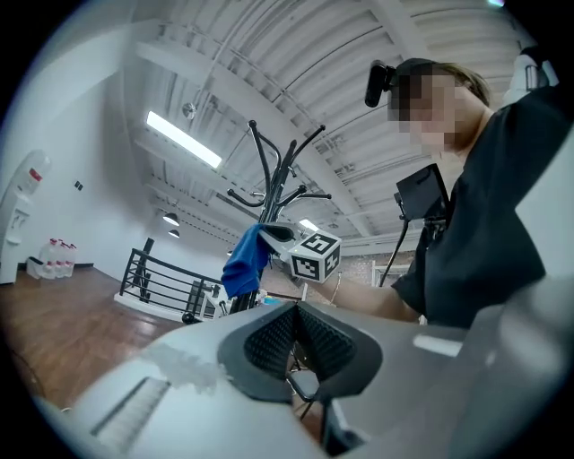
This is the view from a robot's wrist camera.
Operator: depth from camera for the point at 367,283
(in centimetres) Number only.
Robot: 290.6
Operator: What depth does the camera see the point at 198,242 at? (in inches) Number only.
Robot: 239.3
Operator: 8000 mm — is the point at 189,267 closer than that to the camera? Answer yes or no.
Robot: Yes.
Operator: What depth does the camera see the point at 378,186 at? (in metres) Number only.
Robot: 2.006
